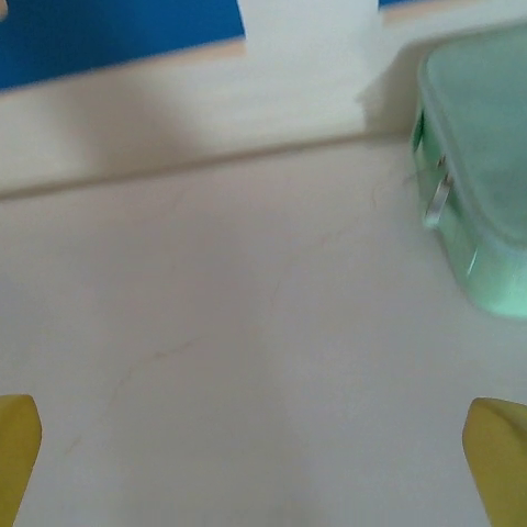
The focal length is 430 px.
the mint-green case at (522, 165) left/right of gripper = right
